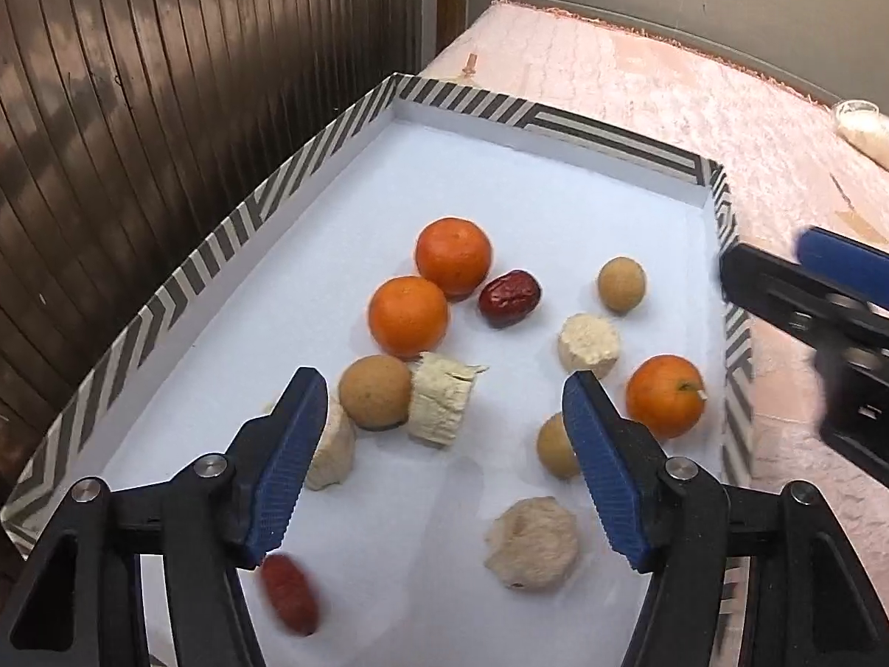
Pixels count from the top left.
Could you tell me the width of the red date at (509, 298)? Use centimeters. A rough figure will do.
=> 3 centimeters.
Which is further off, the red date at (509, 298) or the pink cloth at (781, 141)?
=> The pink cloth.
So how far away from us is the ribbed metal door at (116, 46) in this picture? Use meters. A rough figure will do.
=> 0.21 meters.
